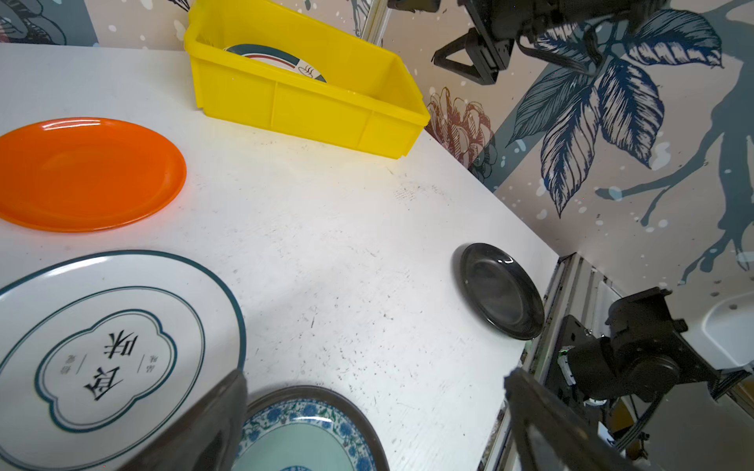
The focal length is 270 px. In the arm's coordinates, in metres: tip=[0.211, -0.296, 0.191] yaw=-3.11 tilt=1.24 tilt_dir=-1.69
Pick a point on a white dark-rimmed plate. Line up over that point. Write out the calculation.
White dark-rimmed plate: pixel (101, 345)
Going straight down, the gripper lands at: (290, 441)
Error right in the picture ≈ -0.154 m
Error up in the picture ≈ 0.050 m
Picture right, in the arm's axes = (cos(yaw), sin(yaw)) = (cos(-3.11), sin(-3.11)) = (-1.000, -0.032)
Picture up, in the arm's axes = (-sin(yaw), cos(yaw)) = (0.032, -1.000)
Move = error right × picture right + error up × picture up = -0.154 × (-1.000, -0.032) + 0.050 × (0.032, -1.000) = (0.156, -0.045) m
Goal = tip + move = (0.211, -0.296) + (0.156, -0.045) = (0.367, -0.341) m
Distance to move = √(0.156² + (-0.045)²) = 0.162 m
Lined up already (within 0.02 m)? 0.162 ≥ 0.02, so no
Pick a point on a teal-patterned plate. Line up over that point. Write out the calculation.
Teal-patterned plate: pixel (309, 432)
Going straight down, the gripper lands at: (290, 441)
Error right in the picture ≈ 0.015 m
Error up in the picture ≈ 0.007 m
Picture right, in the arm's axes = (cos(yaw), sin(yaw)) = (cos(-3.11), sin(-3.11)) = (-1.000, -0.032)
Picture up, in the arm's axes = (-sin(yaw), cos(yaw)) = (0.032, -1.000)
Move = error right × picture right + error up × picture up = 0.015 × (-1.000, -0.032) + 0.007 × (0.032, -1.000) = (-0.015, -0.007) m
Goal = tip + move = (0.211, -0.296) + (-0.015, -0.007) = (0.196, -0.303) m
Distance to move = √((-0.015)² + (-0.007)²) = 0.017 m
Lined up already (within 0.02 m)? 0.017 < 0.02, so yes
